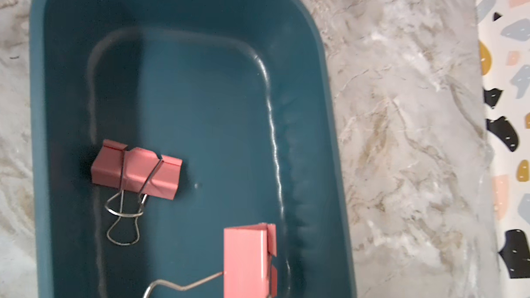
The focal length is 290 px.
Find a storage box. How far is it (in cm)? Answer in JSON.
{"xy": [61, 105], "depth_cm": 15.5}
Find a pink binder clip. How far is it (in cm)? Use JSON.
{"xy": [246, 286], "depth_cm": 11.0}
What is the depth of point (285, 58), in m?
0.227
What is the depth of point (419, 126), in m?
0.334
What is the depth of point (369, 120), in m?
0.303
